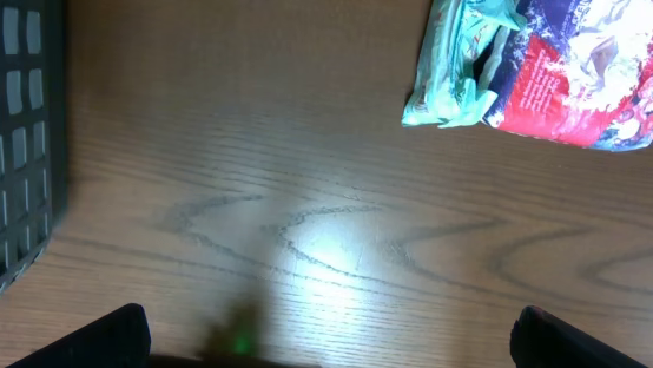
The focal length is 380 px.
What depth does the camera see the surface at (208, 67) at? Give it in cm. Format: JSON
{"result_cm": 31.0}
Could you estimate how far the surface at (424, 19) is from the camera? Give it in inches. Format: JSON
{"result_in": 11.7}
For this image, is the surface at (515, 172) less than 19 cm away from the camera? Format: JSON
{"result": false}
